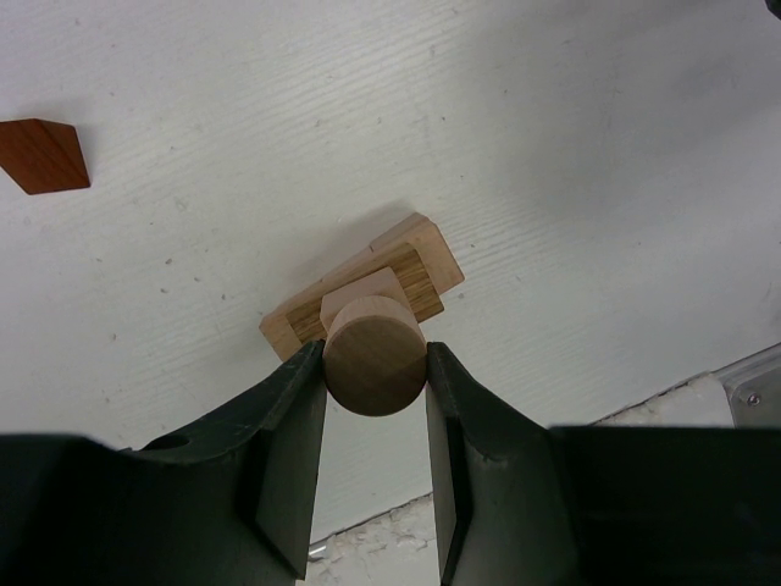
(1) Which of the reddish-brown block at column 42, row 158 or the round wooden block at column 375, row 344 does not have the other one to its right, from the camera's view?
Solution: The round wooden block
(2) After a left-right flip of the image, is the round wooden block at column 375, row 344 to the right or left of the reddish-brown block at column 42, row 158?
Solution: Left
